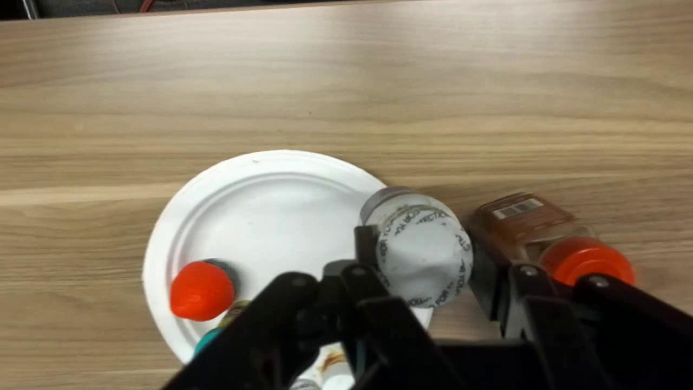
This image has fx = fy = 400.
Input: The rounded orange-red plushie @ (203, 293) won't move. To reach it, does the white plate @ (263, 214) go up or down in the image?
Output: down
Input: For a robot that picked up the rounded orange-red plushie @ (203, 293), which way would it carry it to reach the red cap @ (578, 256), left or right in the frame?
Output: right
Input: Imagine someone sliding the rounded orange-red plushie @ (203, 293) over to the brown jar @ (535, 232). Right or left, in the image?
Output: right
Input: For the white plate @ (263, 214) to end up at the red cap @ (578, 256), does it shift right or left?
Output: right
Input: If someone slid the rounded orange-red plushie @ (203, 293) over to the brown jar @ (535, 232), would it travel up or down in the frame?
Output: up
